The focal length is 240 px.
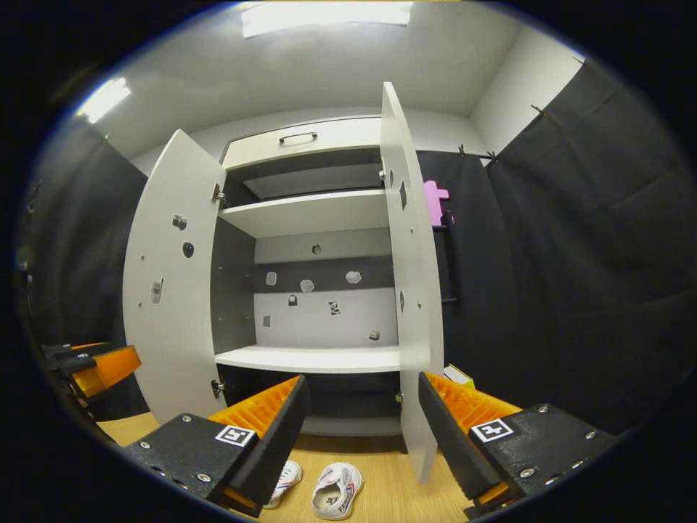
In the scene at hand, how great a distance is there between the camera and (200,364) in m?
0.419

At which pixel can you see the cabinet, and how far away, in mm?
(314, 359), 526 mm

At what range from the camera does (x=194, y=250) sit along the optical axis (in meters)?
0.473

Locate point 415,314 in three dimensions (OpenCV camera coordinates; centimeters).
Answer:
(8.5, 7.6, 28.1)

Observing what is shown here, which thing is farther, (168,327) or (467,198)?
(467,198)

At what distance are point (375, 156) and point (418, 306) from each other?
535 mm

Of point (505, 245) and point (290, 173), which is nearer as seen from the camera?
point (290, 173)

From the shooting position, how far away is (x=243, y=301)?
72.0 centimetres

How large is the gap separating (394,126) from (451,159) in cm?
92.6

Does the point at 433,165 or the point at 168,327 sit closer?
the point at 168,327

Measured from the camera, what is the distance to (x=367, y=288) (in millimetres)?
790

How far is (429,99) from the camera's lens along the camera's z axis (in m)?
1.509

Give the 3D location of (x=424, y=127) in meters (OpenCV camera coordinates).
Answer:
(0.623, -1.291, 1.589)

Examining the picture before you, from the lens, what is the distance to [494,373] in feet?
2.348

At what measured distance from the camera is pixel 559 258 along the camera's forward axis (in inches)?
23.36

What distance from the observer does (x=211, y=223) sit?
0.541 m

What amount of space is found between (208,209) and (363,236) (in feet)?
1.739

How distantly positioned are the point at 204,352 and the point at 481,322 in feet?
3.136
